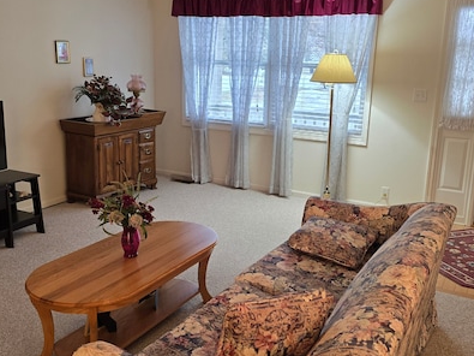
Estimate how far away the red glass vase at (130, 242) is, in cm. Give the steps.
Endpoints: (130, 226), (130, 258)
Real span ≈ 17.3 cm
Apparent span = 258 - 226 = 32 px
Focal length ≈ 500 px
Distance from the camera = focal length * real span / apparent span = 500 * 17.3 / 32 = 270.3 cm
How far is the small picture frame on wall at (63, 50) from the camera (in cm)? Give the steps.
Endpoints: (61, 40), (63, 64)
Real span ≈ 23.5 cm
Apparent span = sqrt((63 - 61)^2 + (64 - 40)^2) = 24 px
Distance from the camera = focal length * real span / apparent span = 500 * 23.5 / 24 = 489.6 cm
